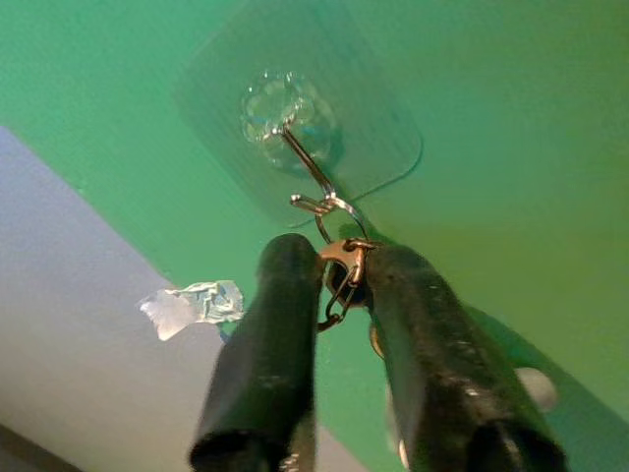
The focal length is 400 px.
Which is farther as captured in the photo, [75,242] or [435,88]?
[75,242]

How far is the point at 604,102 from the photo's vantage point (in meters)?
0.085

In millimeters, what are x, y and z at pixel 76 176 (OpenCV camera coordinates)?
(-92, -21, 152)

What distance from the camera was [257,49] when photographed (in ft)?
0.321

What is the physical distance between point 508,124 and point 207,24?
0.076 metres

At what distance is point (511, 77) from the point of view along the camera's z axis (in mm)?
86

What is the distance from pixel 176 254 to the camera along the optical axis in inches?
6.38

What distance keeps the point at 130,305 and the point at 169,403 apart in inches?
4.55

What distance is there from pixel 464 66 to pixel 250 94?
53mm

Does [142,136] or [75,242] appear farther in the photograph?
[75,242]

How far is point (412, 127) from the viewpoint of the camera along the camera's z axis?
0.099m

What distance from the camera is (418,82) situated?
9.2 cm

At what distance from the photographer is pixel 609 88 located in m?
0.083

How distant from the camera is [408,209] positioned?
112 mm

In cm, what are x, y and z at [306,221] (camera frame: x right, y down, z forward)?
(-0.3, -0.3, 12.5)

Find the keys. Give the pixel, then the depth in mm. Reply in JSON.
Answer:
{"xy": [344, 270], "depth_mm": 119}

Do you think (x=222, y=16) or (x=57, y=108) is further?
(x=57, y=108)

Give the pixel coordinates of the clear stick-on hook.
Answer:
(314, 171)

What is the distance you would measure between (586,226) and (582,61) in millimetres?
42
